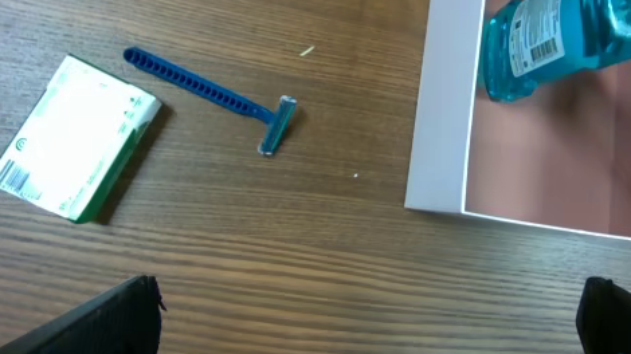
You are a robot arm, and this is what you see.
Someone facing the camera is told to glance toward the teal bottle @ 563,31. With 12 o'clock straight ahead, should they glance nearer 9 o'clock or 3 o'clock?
9 o'clock

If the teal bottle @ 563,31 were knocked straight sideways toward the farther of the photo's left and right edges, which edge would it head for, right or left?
left

